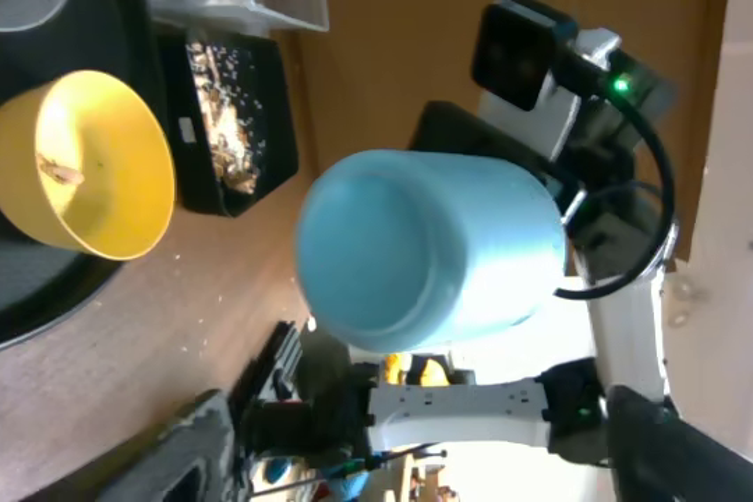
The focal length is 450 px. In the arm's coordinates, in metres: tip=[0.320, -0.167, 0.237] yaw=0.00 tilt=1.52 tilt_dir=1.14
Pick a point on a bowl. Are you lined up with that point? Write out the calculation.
Bowl: at (75, 152)
Where the gripper would land if lowered vertically: left of the picture
Gap right in the picture ≈ 0.077 m
Gap up in the picture ≈ 0.219 m
Picture right, in the arm's axes = (cos(yaw), sin(yaw)) = (cos(0.00), sin(0.00)) = (1.000, 0.000)
Picture up, in the arm's axes = (-sin(yaw), cos(yaw)) = (0.000, 1.000)
Move = gap right × picture right + gap up × picture up = 0.077 × (1.000, 0.000) + 0.219 × (0.000, 1.000) = (0.077, 0.219) m
Target = tip + move = (0.320, -0.167) + (0.077, 0.219) = (0.397, 0.052) m
Length of the move = √(0.077² + 0.219²) = 0.232 m
Lined up (within 0.02 m)? 0.232 ≥ 0.02, so no
